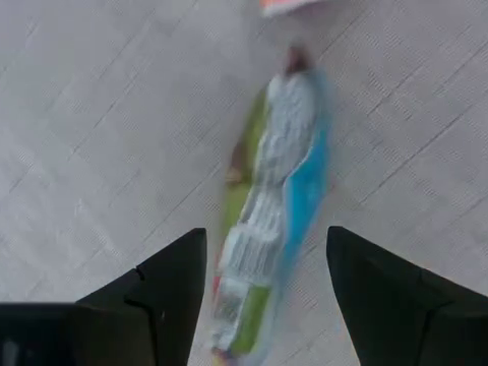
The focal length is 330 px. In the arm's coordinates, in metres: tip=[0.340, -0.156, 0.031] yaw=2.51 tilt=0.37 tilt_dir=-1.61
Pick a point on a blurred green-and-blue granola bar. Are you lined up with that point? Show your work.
Blurred green-and-blue granola bar: at (269, 220)
Where the gripper would land: (276, 232)
Offset right in the picture ≈ -0.003 m
Offset up in the picture ≈ 0.005 m
Picture right, in the arm's axes = (cos(yaw), sin(yaw)) = (cos(2.51), sin(2.51)) = (-0.807, 0.590)
Picture up, in the arm's axes = (-sin(yaw), cos(yaw)) = (-0.590, -0.807)
Move = offset right * picture right + offset up * picture up = -0.003 * (-0.807, 0.590) + 0.005 * (-0.590, -0.807) = (-0.001, -0.006) m
New position = tip + move = (0.340, -0.156) + (-0.001, -0.006) = (0.339, -0.162) m
Distance to move = sqrt((-0.001)^2 + (-0.006)^2) = 0.006 m
Lined up (within 0.02 m)? 0.006 < 0.02, so yes
